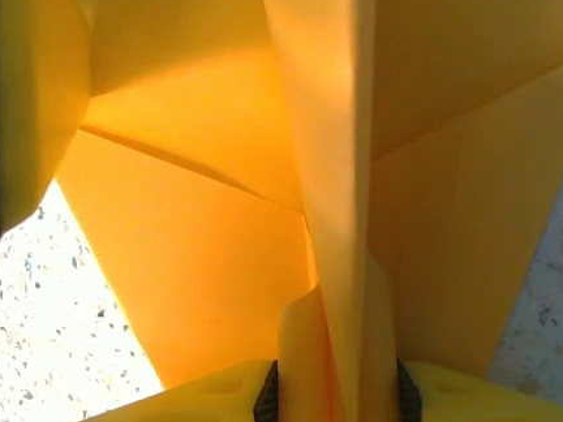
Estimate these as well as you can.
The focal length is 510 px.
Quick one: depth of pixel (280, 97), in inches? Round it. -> Around 4in.
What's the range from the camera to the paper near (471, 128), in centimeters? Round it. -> Around 8cm.
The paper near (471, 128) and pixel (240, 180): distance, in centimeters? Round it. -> Around 4cm.
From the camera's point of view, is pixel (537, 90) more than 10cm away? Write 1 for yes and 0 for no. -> 0
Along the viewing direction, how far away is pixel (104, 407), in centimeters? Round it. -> Around 14cm.
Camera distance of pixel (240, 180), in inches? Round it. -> Around 4in.
